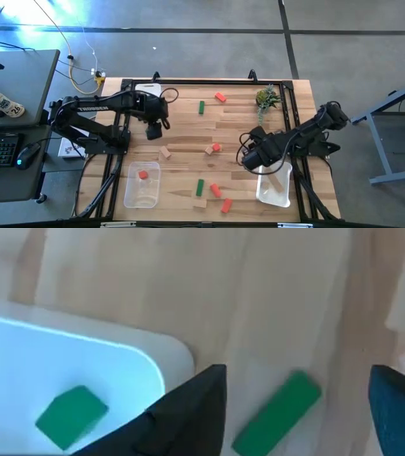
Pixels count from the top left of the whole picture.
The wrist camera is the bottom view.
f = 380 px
How far off is the spot at (360, 347) from whoever took this picture? No need to be exact. Answer in a sentence.
=> Seen from the camera, the spot at (360, 347) lies at a depth of 26 centimeters.
If I drew a straight line from the green bar near (276, 416) to the spot at (176, 233), how long would it be? No need to be exact. Answer in a sentence.
=> The green bar near (276, 416) and the spot at (176, 233) sit about 15 centimeters from each other.
I want to know how far the spot at (286, 322) is from the camera. No need to be exact. Answer in a sentence.
=> The distance from the camera to the spot at (286, 322) comes out to 27 centimeters.
Quick one: depth of the green bar near (276, 416)? No need to be exact. Answer in a sentence.
=> From where the picture was taken, the green bar near (276, 416) is about 27 centimeters away.
Checking: how far is the spot at (150, 256) from the spot at (314, 365)? No need to be exact. Reply in plain English.
=> Straight-line distance, the spot at (150, 256) to the spot at (314, 365): 15 centimeters.
the depth at the spot at (150, 256)? No need to be exact. Answer in a sentence.
=> Relative to the camera, the spot at (150, 256) sits at a depth of 29 centimeters.
Is the spot at (314, 365) less than 10 centimeters from the camera?
=> No.
What's the range from the camera to the spot at (176, 233)? No need to be exact. Answer in a sentence.
=> Along the camera's viewing axis, the spot at (176, 233) is 29 centimeters out.
